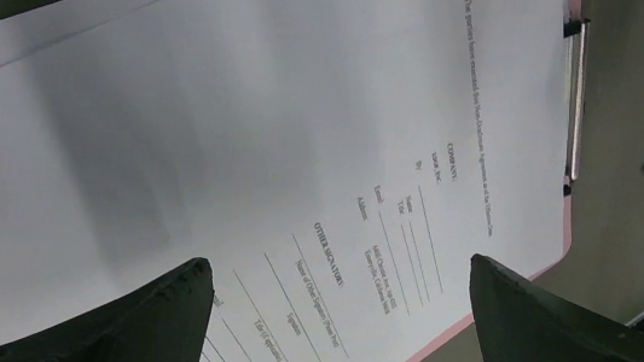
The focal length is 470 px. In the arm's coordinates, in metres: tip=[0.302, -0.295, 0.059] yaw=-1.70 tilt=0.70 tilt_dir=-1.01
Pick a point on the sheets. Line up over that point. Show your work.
Sheets: pixel (247, 123)
Where the gripper would land: (280, 219)
Error right in the picture ~ -0.010 m
Error up in the picture ~ 0.039 m
Picture right, in the arm's axes = (cos(yaw), sin(yaw)) = (cos(-1.70), sin(-1.70)) = (-0.129, -0.992)
Picture up, in the arm's axes = (-sin(yaw), cos(yaw)) = (0.992, -0.129)
Move = error right * picture right + error up * picture up = -0.010 * (-0.129, -0.992) + 0.039 * (0.992, -0.129) = (0.040, 0.005) m
Goal = tip + move = (0.302, -0.295) + (0.040, 0.005) = (0.342, -0.290) m
Length of the move = sqrt(0.040**2 + 0.005**2) = 0.040 m
Lined up to begin with (within 0.02 m)? 0.040 >= 0.02, so no
